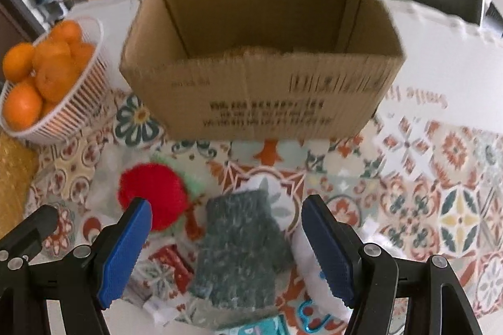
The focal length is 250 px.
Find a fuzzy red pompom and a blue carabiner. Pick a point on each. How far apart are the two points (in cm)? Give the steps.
Fuzzy red pompom: pixel (153, 193), depth ≈ 23.6 cm
Blue carabiner: pixel (312, 322), depth ≈ 20.2 cm
Difference in the image plane ≈ 21.5 cm
Depth difference = 23.6 - 20.2 = 3.4 cm
Distance = √(difference in the image plane² + depth difference²) = √(21.5² + 3.4²) = 21.8 cm
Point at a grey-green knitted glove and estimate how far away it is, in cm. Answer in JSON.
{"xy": [243, 254], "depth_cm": 22.7}
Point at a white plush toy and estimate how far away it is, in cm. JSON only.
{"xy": [312, 273], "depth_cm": 19.8}
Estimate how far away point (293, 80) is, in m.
0.19
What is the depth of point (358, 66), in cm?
16.3
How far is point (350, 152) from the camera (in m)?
0.28
